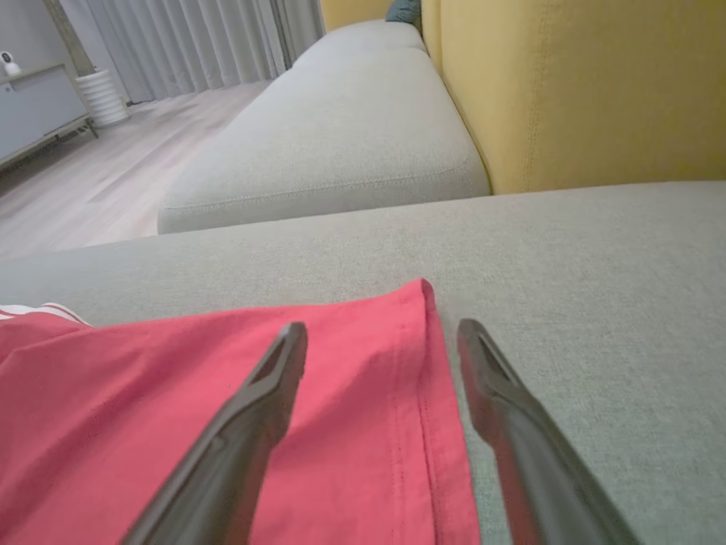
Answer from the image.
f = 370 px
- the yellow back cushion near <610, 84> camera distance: 16.1 inches.
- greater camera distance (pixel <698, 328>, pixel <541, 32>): Pixel <541, 32>.
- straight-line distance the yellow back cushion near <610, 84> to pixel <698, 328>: 12.6 inches.
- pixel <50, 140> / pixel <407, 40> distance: 91.3 inches.
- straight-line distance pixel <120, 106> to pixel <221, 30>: 41.6 inches.
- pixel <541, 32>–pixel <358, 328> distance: 15.6 inches.
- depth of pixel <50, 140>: 95.1 inches.
